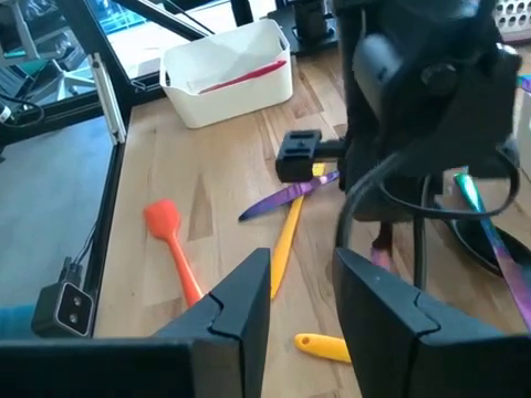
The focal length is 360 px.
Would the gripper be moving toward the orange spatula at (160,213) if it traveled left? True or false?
true
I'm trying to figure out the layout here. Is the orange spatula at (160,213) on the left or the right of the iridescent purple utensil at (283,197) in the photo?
left
